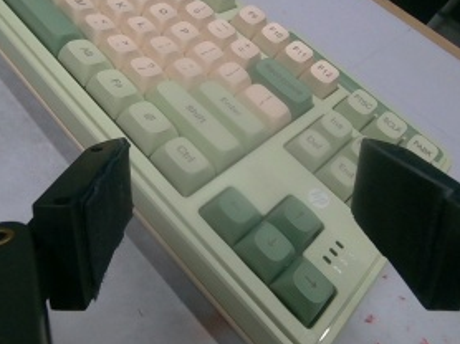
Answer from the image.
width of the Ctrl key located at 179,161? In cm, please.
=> 2.1
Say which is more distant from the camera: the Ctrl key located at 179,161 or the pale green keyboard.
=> pale green keyboard
